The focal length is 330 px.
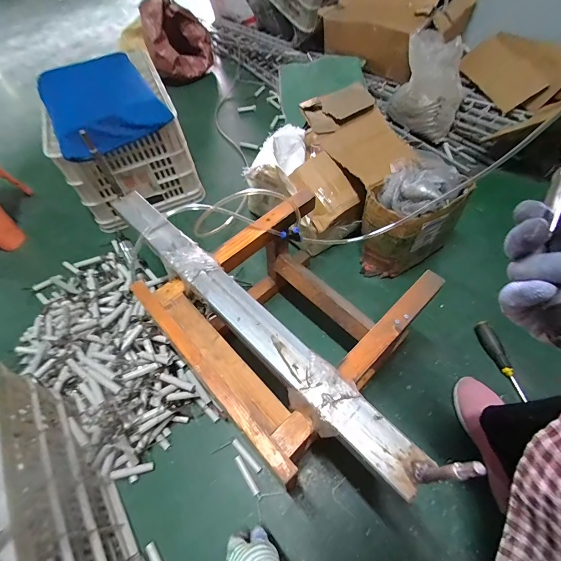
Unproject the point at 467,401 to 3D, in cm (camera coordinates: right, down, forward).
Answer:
(37.7, 24.4, 66.4)

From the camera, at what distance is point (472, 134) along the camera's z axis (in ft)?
3.60

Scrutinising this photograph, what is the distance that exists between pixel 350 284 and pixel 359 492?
18.91 inches

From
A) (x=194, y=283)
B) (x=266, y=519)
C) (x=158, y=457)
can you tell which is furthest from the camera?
(x=158, y=457)

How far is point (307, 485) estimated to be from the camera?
635 millimetres

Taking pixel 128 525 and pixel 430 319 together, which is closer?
pixel 128 525

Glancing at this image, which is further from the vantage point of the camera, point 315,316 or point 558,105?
point 558,105

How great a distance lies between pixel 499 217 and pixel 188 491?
1.01m

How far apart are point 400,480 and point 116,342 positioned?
25.45 inches

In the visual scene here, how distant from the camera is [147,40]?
141.5 centimetres

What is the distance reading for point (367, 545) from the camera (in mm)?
581

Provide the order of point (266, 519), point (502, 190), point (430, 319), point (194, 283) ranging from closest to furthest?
1. point (194, 283)
2. point (266, 519)
3. point (430, 319)
4. point (502, 190)

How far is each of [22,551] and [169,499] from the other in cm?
28.4

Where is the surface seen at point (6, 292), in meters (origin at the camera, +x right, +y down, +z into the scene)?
(-0.840, 0.036, 1.009)

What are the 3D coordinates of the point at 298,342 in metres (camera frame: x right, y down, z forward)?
(0.026, 0.089, 0.477)

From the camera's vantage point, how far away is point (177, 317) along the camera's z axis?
1.823ft

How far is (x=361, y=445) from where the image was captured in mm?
399

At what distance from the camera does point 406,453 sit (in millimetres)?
390

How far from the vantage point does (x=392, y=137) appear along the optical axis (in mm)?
848

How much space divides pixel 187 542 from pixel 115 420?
0.26 m

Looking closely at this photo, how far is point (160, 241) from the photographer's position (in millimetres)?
600

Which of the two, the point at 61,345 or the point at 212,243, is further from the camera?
the point at 212,243

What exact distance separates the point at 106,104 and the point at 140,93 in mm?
96
